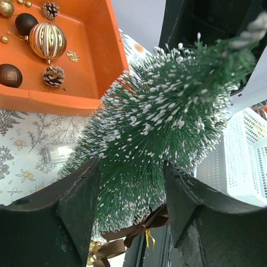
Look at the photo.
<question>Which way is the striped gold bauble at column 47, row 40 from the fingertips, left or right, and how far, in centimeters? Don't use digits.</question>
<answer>left: eighteen centimetres</answer>
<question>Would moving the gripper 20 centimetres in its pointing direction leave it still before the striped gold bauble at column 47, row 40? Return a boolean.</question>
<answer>true</answer>
